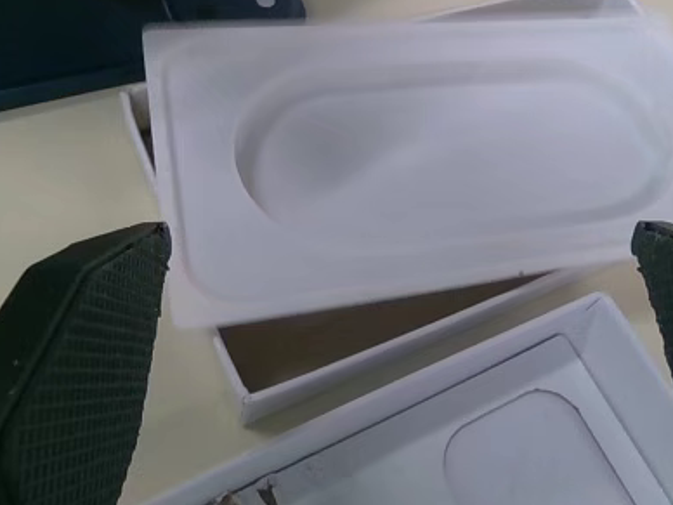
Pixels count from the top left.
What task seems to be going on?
Placing or removing a box insert
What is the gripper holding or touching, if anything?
It seems to be holding a white rectangular tray with a rounded recess.
Okay, the surface at (30, 365) versus the surface at (224, 488): which one's closer to the camera?
the surface at (30, 365)
For this image, determine the depth of the surface at (580, 353). Answer in inches.
7 inches
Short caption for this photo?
White tray held over open boxes
Of the white box located at (370, 341) and the surface at (500, 14), which one is farther from the camera?
the surface at (500, 14)
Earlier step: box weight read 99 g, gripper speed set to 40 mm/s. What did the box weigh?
The box weight read 99 g.
